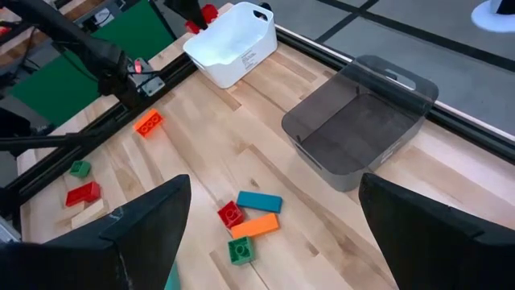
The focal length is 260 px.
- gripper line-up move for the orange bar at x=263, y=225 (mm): left by 1, down by 198
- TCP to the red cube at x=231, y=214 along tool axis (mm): 257
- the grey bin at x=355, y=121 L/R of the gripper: right
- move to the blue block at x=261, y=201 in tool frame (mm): left by 3, down by 177, forward by 264
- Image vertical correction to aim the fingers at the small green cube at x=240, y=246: down
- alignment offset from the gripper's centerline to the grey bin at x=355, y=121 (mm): right by 162, down by 67
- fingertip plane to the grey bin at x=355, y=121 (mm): 348
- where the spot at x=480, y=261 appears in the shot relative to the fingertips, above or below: below
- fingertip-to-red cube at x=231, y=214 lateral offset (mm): left by 52
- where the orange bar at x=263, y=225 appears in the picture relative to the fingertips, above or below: below
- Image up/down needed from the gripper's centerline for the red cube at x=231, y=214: down
